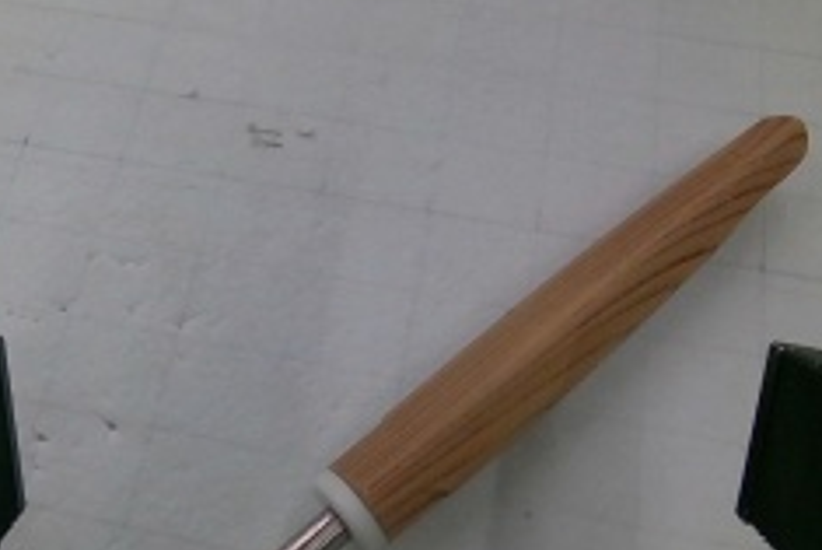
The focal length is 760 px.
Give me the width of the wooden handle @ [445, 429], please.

1.7 cm

